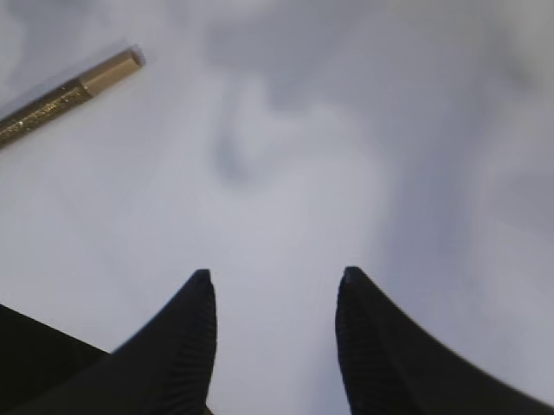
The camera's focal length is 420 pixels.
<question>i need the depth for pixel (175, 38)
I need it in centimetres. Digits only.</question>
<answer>24.2</answer>
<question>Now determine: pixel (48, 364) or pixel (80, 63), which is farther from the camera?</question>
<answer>pixel (48, 364)</answer>
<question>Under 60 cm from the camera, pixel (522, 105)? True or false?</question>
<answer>True.</answer>
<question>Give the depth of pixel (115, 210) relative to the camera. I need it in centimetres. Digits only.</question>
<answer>26.8</answer>
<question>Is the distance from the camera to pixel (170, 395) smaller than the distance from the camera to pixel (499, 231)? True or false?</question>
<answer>True.</answer>
